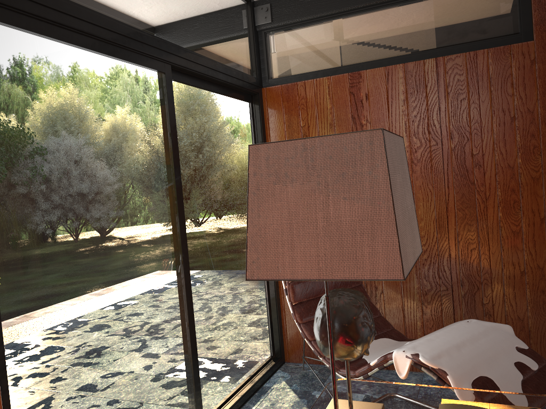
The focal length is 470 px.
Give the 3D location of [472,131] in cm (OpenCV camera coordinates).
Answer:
(119, -44, 282)

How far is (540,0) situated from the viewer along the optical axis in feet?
8.66

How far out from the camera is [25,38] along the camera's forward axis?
1.59 metres

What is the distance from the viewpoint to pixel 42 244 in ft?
5.24

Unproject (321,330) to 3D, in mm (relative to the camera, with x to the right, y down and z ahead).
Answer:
(99, 259, 966)

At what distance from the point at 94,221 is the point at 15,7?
2.54 ft

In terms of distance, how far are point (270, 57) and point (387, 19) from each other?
83 cm

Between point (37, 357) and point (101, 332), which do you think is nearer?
point (37, 357)

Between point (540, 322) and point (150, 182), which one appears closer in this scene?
point (150, 182)

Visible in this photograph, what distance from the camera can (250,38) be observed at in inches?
128

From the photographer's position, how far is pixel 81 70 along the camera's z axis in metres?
1.81

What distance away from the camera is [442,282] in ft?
9.68

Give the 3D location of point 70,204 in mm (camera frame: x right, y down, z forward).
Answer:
(-736, 1, 1716)

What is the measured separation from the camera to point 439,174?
9.56 ft

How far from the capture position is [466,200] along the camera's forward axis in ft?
9.39

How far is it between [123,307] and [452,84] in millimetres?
2236

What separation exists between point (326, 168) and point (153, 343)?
1.52 m

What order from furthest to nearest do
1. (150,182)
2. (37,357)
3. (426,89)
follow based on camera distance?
(426,89) > (150,182) > (37,357)

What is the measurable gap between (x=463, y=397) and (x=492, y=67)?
2.09 meters

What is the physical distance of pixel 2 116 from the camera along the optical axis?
149 cm

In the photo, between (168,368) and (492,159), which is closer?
(168,368)

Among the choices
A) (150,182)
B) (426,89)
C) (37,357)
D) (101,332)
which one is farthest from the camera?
(426,89)

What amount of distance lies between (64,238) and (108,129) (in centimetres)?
50
